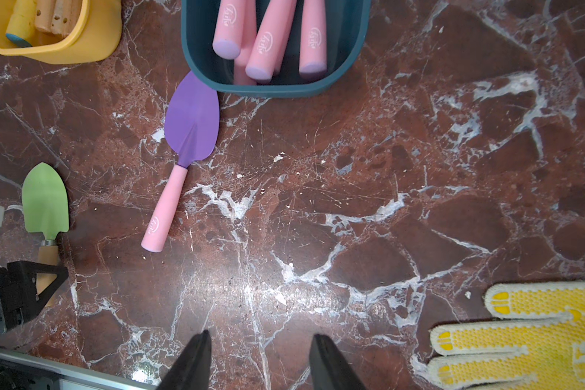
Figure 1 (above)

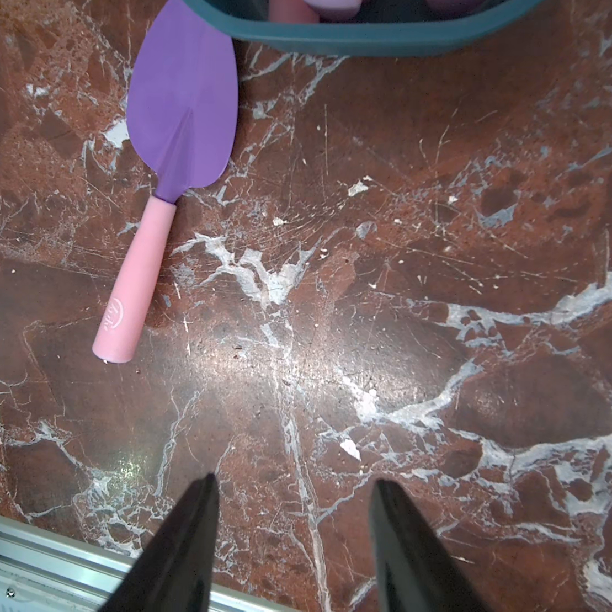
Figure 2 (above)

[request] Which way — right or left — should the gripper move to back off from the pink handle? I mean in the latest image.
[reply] right
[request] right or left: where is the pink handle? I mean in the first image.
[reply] left
